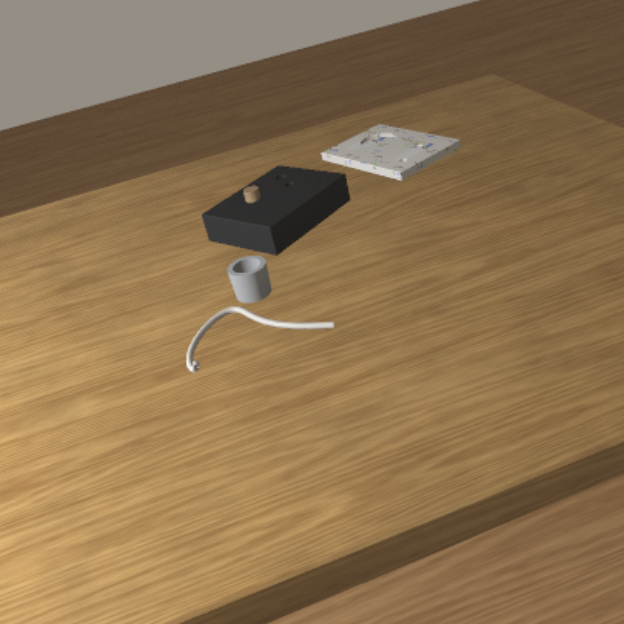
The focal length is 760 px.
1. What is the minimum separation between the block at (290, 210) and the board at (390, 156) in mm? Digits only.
59
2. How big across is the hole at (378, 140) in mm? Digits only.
42
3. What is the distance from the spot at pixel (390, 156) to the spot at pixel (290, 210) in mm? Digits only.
175
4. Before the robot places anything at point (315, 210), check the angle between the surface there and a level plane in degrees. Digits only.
90
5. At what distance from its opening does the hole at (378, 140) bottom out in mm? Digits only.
5
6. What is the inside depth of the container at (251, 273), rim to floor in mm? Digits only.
24
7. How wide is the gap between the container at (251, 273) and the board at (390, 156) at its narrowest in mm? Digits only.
215
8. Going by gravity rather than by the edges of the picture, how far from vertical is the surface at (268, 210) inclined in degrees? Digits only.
90
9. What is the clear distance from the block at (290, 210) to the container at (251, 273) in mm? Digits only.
47
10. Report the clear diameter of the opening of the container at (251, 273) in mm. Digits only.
24
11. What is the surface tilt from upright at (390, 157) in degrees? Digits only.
90
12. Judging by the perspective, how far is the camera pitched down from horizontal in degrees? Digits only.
32
